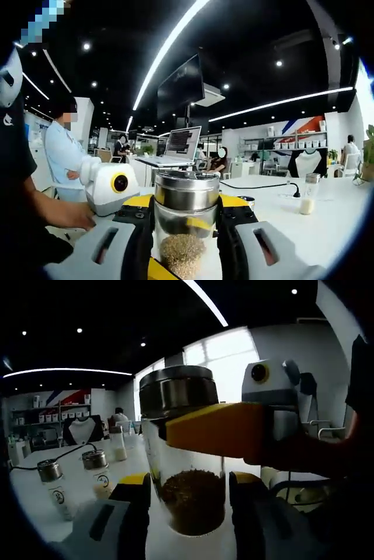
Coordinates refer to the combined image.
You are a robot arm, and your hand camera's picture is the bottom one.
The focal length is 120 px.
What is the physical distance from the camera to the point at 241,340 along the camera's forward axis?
200.9 centimetres

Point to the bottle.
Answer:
(192,499)

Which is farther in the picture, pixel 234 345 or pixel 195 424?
pixel 234 345

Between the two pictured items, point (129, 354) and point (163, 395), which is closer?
point (163, 395)

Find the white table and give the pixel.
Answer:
(35, 525)

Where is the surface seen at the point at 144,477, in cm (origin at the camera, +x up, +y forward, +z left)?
(-5.4, 9.9, 4.4)

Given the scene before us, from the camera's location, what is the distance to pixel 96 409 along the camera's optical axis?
380.7cm

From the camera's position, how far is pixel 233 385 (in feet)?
7.324

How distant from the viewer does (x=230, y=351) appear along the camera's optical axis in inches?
85.47

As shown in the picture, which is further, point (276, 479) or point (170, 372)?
point (276, 479)

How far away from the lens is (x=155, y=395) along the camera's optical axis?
65 millimetres

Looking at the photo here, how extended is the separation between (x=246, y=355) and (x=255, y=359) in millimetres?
192

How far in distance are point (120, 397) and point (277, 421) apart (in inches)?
217.57

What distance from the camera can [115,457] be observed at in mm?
352

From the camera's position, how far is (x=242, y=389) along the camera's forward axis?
0.153 m

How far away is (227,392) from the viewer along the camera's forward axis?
2.319 meters

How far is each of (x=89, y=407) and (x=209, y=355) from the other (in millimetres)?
4609

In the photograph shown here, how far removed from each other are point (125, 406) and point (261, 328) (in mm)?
5057

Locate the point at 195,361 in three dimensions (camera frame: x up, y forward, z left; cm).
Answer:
(136.5, 265.9, -10.7)
